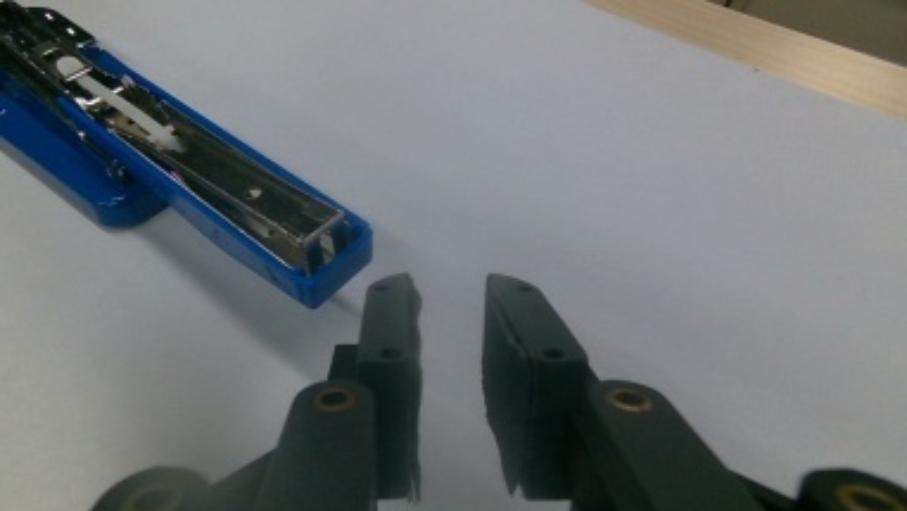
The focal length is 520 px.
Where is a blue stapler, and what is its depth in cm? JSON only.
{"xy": [136, 158], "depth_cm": 15.0}
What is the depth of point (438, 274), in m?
0.17
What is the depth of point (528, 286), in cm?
9.4
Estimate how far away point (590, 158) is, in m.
0.20
